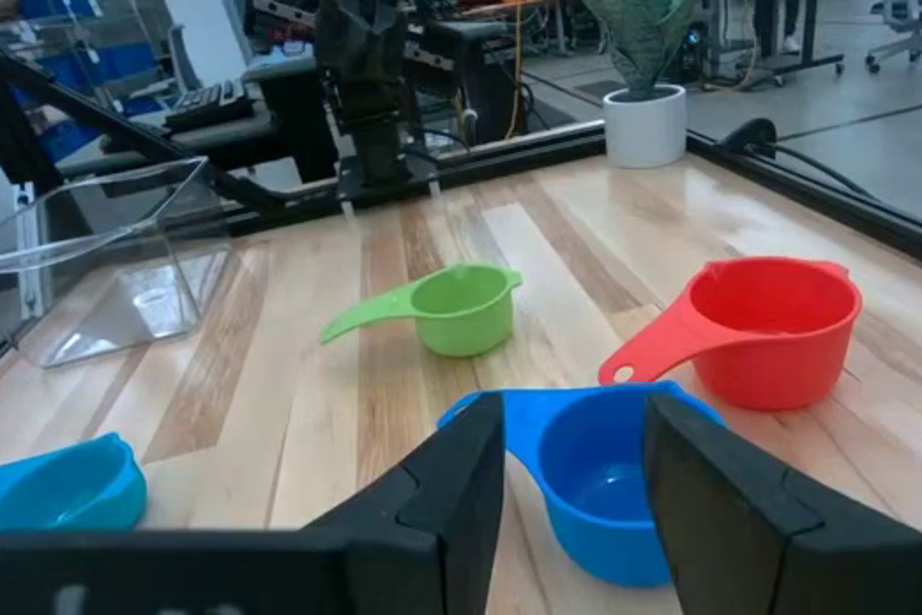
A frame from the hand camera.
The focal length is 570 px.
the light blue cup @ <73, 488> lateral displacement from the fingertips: left 25.1 cm
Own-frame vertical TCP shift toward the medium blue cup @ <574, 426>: down
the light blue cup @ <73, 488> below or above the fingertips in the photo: below
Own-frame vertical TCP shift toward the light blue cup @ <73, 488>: down
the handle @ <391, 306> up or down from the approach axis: down
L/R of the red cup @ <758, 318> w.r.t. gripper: right
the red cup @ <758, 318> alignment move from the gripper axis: right 12.3 cm, down 5.6 cm
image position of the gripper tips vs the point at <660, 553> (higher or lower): higher
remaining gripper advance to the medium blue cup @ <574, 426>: 12.3 cm
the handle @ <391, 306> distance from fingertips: 28.2 cm
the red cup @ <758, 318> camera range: 32.3 cm
